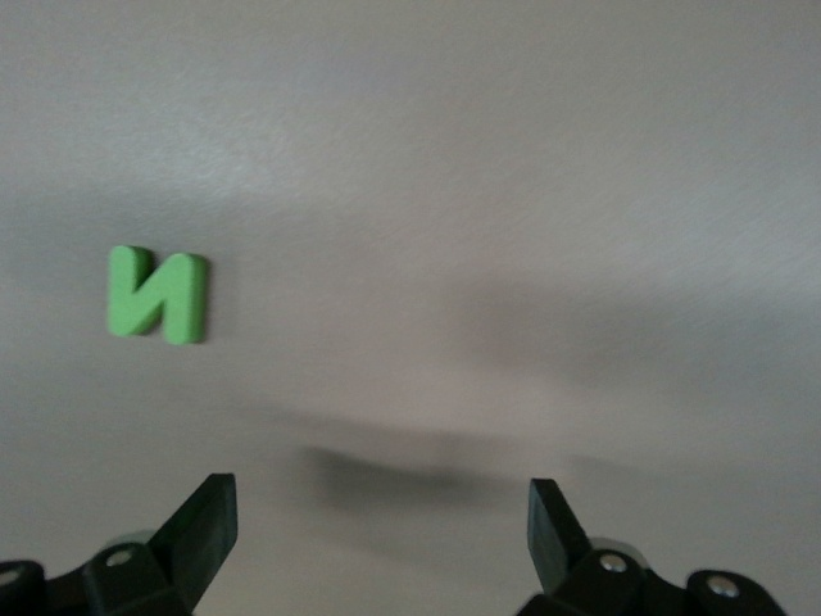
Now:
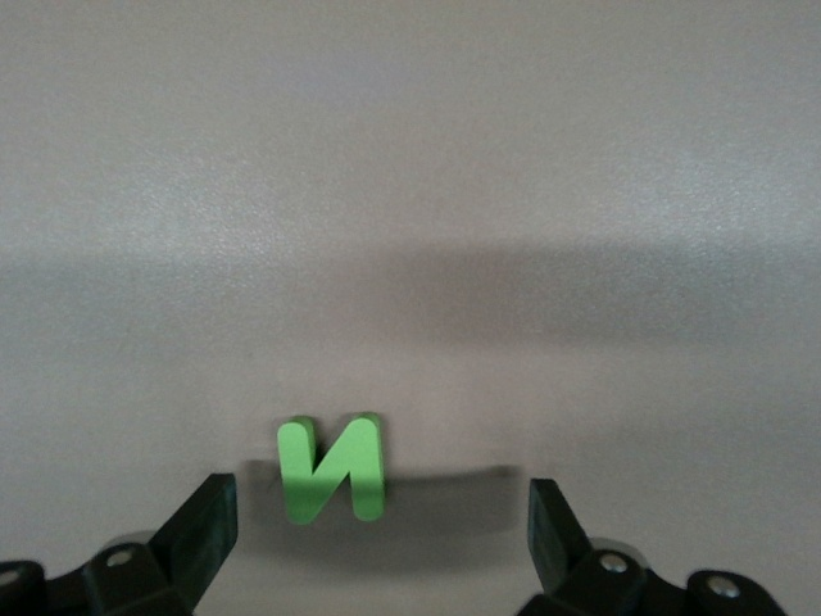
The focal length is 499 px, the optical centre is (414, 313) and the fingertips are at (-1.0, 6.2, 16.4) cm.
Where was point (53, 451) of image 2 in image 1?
out of view
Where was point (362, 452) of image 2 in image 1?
[176, 282]
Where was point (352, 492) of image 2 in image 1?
[163, 315]
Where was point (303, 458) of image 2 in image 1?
[127, 278]
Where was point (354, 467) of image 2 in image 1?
[168, 294]
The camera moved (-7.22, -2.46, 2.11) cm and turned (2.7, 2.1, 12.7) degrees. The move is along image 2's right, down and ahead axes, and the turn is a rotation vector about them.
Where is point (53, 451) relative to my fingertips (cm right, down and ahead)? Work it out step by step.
In image 1: out of view, so can't triangulate
Estimated depth ≈ 15.6 cm
Right of the camera = (x - centre x) · depth / focal length = (53 - 414) · 15.6 / 499 = -11.3 cm
Down from the camera = (y - centre y) · depth / focal length = (451 - 313) · 15.6 / 499 = 4.3 cm
From the fingertips = (right, down, depth) - fingertips = (-11.3, 4.3, 15.6) - (-1.0, 6.2, 16.4) = (-10.3, -1.9, -0.8) cm
Is that point where the fingertips would close? no
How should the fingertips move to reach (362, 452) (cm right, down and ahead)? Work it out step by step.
In image 1: (176, 282)
Lens distortion: small
Corrected for the turn = (176, 282) rotated by (-2.7, -2.1, -12.7) degrees = (155, 361)
Shift in x = 155 - 362 = -207 px
Pixels from centre = 155 - 414 = -259 px
Depth = (focal length · move right - pixels from centre · move ahead) / shift = (499 · (-7.22) - (-259) · 2.11) / (-207) = (-3602.78 - (-546.49)) / (-207) = -3056.29 / (-207) = 14.8 cm
Right of the camera = (x - centre x) · depth / focal length = (362 - 414) · 14.8 / 499 = -1.5 cm
Down from the camera = (y - centre y) · depth / focal length = (452 - 313) · 14.8 / 499 = 4.1 cm
From the fingertips = (right, down, depth) - fingertips = (-1.5, 4.1, 14.8) - (-1.0, 6.2, 16.4) = (-0.5, -2.1, -1.6) cm
Is that point where the fingertips would close? no
